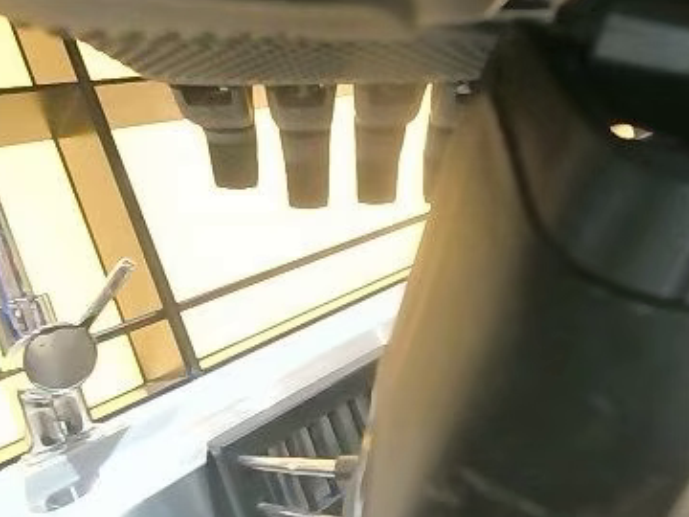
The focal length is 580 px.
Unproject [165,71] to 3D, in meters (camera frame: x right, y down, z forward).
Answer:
(-0.025, -0.026, 0.082)

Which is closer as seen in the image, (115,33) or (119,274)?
(115,33)

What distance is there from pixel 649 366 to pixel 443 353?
0.069 feet

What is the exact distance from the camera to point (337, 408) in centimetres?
42.6

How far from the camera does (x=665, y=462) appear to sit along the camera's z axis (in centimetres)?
6.1

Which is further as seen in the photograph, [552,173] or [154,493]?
[154,493]

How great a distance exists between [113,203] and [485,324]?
52.6 centimetres

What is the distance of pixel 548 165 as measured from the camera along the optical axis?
0.052 m

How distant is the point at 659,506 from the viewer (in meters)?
0.064

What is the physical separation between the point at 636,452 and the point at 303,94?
0.271 ft

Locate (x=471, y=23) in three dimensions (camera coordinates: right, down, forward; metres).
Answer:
(0.014, -0.025, 0.061)

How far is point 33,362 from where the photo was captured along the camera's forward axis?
0.345 m

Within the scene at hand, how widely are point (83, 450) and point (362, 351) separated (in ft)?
0.708

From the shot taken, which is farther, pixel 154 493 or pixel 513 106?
pixel 154 493

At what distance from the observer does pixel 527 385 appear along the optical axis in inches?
2.35

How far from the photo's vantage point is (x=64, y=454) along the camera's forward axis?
355 mm

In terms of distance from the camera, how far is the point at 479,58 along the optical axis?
67mm

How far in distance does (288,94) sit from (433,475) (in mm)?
74

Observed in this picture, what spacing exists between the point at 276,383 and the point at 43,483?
164mm

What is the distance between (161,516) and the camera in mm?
369

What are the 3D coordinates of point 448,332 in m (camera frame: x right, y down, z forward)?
(0.012, 0.008, 0.065)
